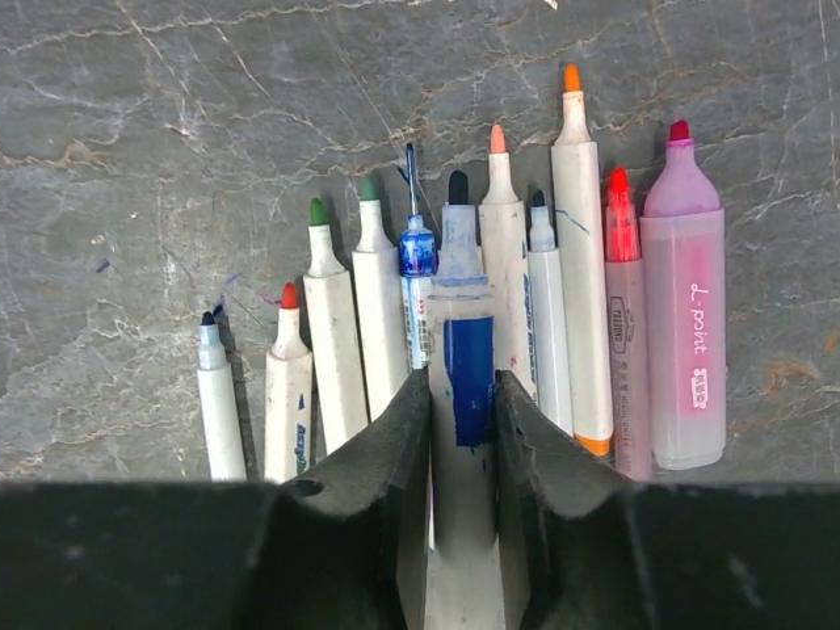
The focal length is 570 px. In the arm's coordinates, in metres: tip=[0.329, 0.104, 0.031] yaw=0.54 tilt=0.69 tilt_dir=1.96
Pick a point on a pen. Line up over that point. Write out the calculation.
Pen: at (622, 239)
Where the gripper would land: (464, 380)
Error right in the picture: about 0.047 m
Error up in the picture: about 0.035 m
Picture right, in the arm's axes = (cos(yaw), sin(yaw)) = (cos(0.54), sin(0.54)) = (0.858, 0.514)
Picture up, in the arm's axes = (-sin(yaw), cos(yaw)) = (-0.514, 0.858)
Move = error right * picture right + error up * picture up = 0.047 * (0.858, 0.514) + 0.035 * (-0.514, 0.858) = (0.022, 0.054) m
New position = tip + move = (0.329, 0.104) + (0.022, 0.054) = (0.351, 0.158) m
Length of the move = sqrt(0.022^2 + 0.054^2) = 0.058 m
Lined up before the move (within 0.02 m)? 0.058 >= 0.02, so no
